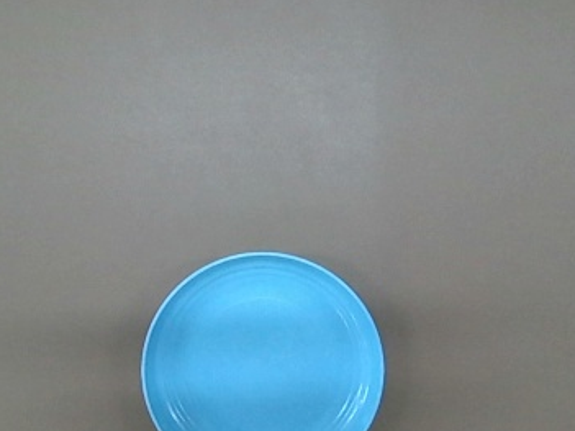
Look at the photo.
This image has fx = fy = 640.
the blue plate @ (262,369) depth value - 52.7cm.
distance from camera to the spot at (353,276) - 53.4cm.
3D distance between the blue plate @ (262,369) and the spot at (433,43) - 30.2cm.
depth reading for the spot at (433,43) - 53.0cm.
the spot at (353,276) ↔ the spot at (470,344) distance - 11.8cm.
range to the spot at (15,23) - 51.3cm.
